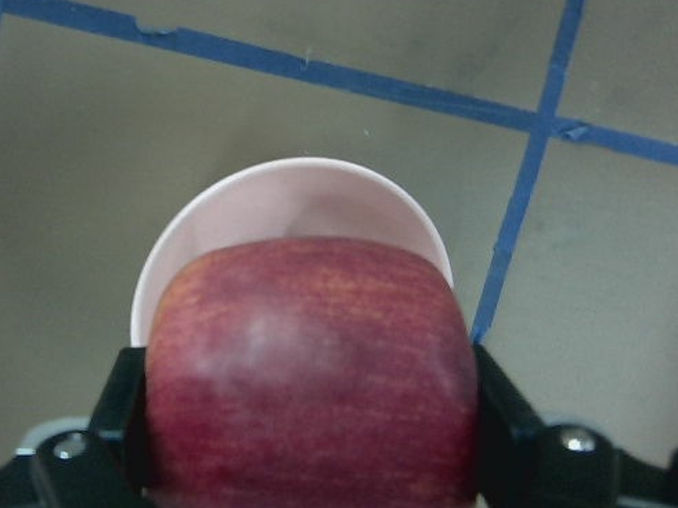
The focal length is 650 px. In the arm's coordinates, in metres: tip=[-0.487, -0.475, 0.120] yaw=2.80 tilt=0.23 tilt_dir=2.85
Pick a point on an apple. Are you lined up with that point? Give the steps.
Apple: at (312, 370)
Where the gripper would land: (300, 380)
Error right in the image ≈ -0.005 m
Error up in the image ≈ 0.015 m
Image right, in the arm's axes = (cos(yaw), sin(yaw)) = (cos(2.80), sin(2.80)) = (-0.942, 0.335)
Image up, in the arm's axes = (-sin(yaw), cos(yaw)) = (-0.335, -0.942)
Move = error right × image right + error up × image up = -0.005 × (-0.942, 0.335) + 0.015 × (-0.335, -0.942) = (0.000, -0.016) m
New position = tip + move = (-0.487, -0.475) + (0.000, -0.016) = (-0.487, -0.491) m
Distance to move = √(0.000² + (-0.016)²) = 0.016 m
Lined up (within 0.02 m)? 0.016 < 0.02, so yes
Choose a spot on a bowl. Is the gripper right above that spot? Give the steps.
Bowl: at (213, 227)
Where the gripper would land: (300, 380)
Error right in the image ≈ -0.007 m
Error up in the image ≈ 0.021 m
Image right, in the arm's axes = (cos(yaw), sin(yaw)) = (cos(2.80), sin(2.80)) = (-0.942, 0.335)
Image up, in the arm's axes = (-sin(yaw), cos(yaw)) = (-0.335, -0.942)
Move = error right × image right + error up × image up = -0.007 × (-0.942, 0.335) + 0.021 × (-0.335, -0.942) = (0.000, -0.022) m
New position = tip + move = (-0.487, -0.475) + (0.000, -0.022) = (-0.487, -0.497) m
Distance to move = √(0.000² + (-0.022)²) = 0.022 m
Lined up (within 0.02 m)? 0.022 ≥ 0.02, so no
